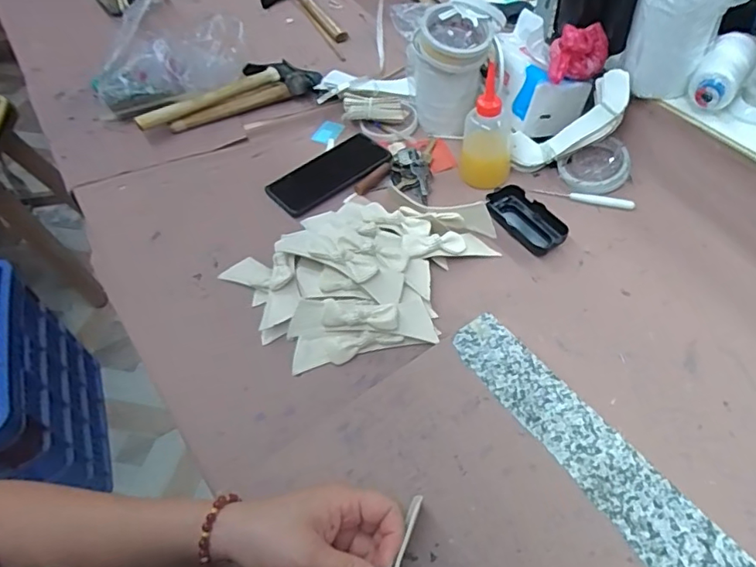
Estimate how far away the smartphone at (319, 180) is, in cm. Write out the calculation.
Edges: (278, 205), (379, 144)
True size across the line of sight ≈ 15.8 cm
Apparent size = sqrt((379 - 278)^2 + (205 - 144)^2) = 118 px
Focal length ≈ 530 px
Distance = focal length * true size / apparent size = 530 * 15.8 / 118 = 71.0 cm
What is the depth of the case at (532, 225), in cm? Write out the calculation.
Edges: (494, 190), (556, 248)
True size across the line of sight ≈ 10.5 cm
Apparent size = sqrt((556 - 494)^2 + (248 - 190)^2) = 85 px
Distance = focal length * true size / apparent size = 530 * 10.5 / 85 = 65.5 cm
